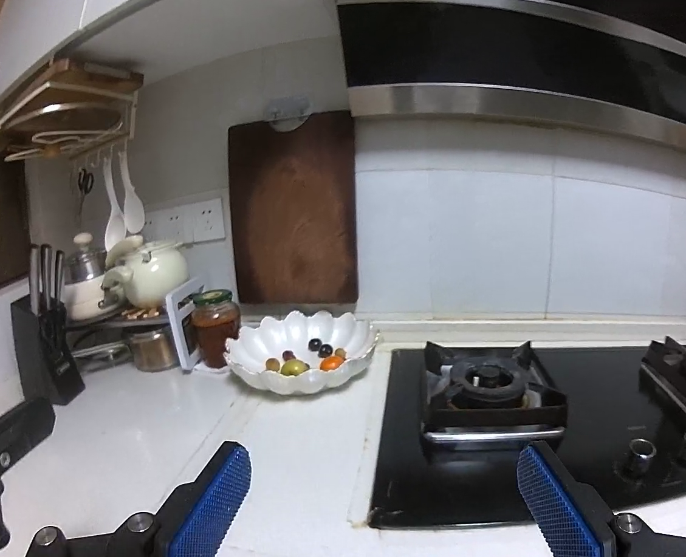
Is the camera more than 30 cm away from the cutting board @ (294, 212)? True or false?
True

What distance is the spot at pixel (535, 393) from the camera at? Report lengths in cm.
~46.4 cm

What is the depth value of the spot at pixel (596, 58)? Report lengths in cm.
~46.0 cm

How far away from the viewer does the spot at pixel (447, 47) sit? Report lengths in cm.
~51.2 cm

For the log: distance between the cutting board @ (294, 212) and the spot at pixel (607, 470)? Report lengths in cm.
~69.2 cm

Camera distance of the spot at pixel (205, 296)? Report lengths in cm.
~71.6 cm

